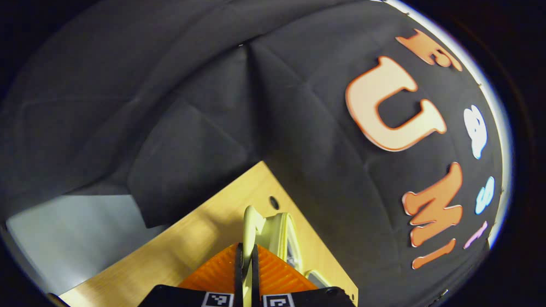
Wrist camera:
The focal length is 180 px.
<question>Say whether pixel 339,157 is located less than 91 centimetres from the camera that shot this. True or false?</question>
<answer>True.</answer>
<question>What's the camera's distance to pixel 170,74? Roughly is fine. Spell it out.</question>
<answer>Forty-six centimetres.</answer>
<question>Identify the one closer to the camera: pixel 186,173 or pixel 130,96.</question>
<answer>Pixel 130,96.</answer>
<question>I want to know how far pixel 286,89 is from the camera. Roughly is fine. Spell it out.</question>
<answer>Sixty centimetres.</answer>
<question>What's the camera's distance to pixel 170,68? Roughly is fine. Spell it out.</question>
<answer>Forty-four centimetres.</answer>
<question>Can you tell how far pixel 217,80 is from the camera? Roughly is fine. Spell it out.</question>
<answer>Fifty-nine centimetres.</answer>
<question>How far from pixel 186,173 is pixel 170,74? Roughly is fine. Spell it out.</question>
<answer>Forty-nine centimetres.</answer>
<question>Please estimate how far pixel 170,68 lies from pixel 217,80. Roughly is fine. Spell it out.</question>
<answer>Twenty centimetres.</answer>
